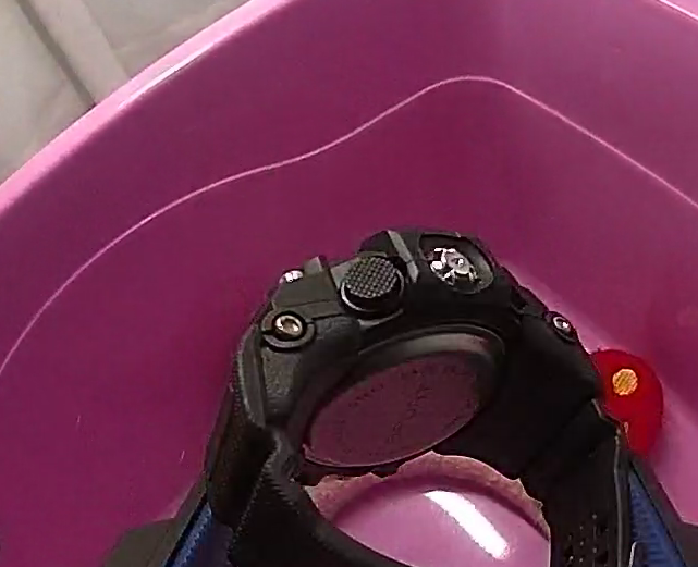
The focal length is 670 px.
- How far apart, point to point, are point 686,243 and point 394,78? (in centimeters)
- About 12.0 centimeters
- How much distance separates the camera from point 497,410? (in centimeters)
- About 11.5 centimeters
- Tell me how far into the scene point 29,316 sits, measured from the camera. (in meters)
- About 0.207 meters
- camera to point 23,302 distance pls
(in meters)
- About 0.202 meters
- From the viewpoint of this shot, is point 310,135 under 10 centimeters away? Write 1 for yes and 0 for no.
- 0
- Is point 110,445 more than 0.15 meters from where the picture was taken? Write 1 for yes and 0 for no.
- 1
